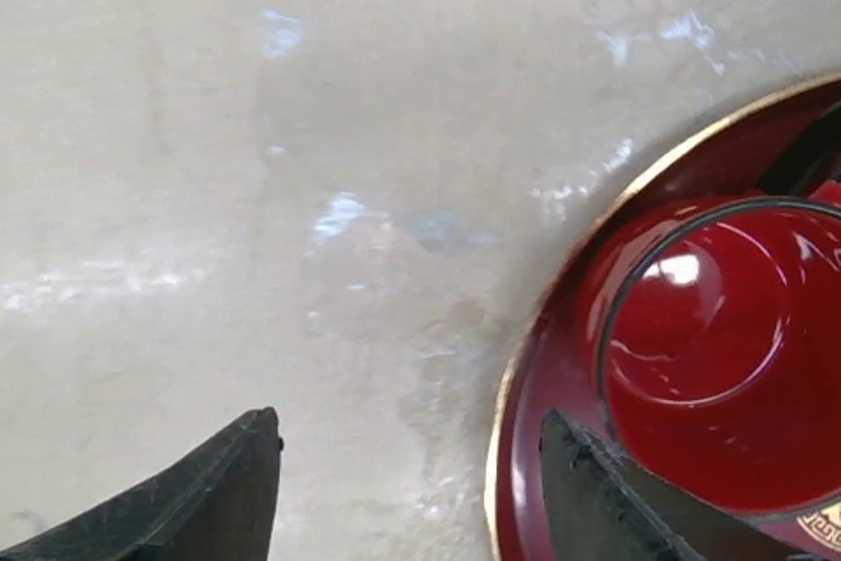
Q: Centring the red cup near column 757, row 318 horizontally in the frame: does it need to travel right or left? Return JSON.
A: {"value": "left"}
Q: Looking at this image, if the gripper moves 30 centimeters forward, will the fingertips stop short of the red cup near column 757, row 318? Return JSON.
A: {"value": false}
